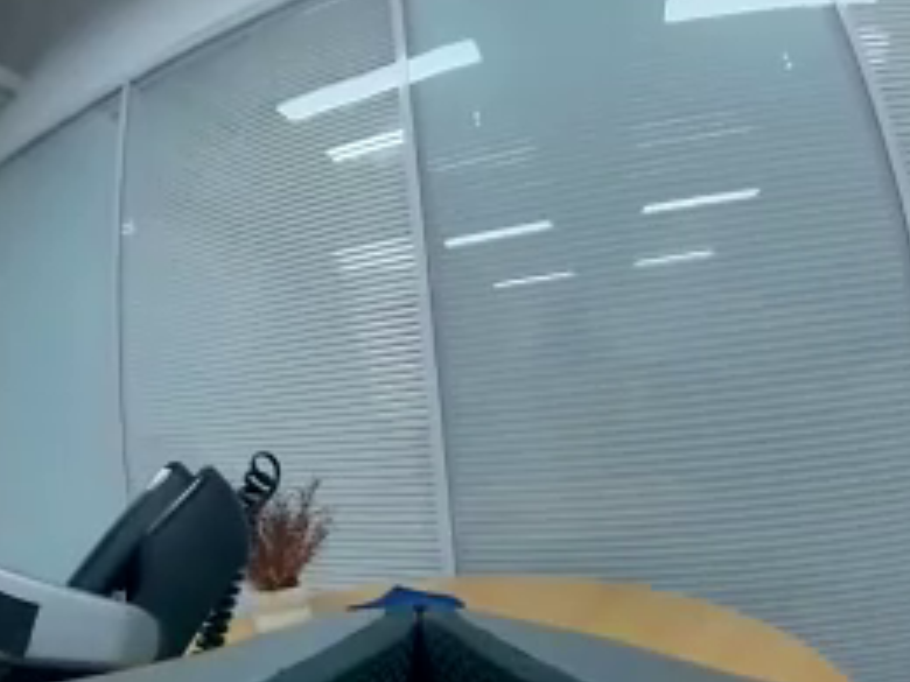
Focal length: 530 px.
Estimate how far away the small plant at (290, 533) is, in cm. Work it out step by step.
Real size ≈ 15.0 cm
Edges: (283, 589), (295, 495)
Apparent size = √((295 - 283)² + (589 - 495)²) = 95 px
Distance from the camera = focal length · real size / apparent size = 530 · 15.0 / 95 = 83.7 cm
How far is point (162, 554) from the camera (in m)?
0.206
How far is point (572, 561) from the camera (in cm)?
105.4
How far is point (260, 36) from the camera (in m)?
1.422
